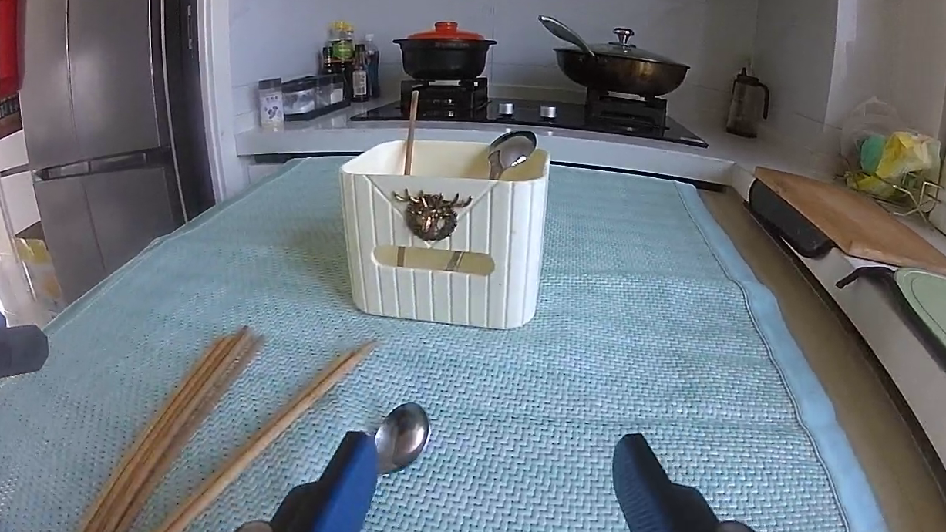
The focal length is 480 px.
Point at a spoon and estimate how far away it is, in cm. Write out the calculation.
Pixel: (404, 432)
Opposite edges: (398, 405), (406, 466)
Span in pixels = √((406 - 398)² + (466 - 405)²) = 62 px
Real span ≈ 3.6 cm
Depth = focal length × real span / span in pixels = 480 × 3.6 / 62 = 27.9 cm
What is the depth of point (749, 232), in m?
0.63
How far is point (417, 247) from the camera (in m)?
0.36
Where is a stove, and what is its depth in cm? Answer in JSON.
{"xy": [442, 101], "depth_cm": 102.5}
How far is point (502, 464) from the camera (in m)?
0.27
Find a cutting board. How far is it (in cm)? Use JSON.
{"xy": [853, 220], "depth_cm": 46.6}
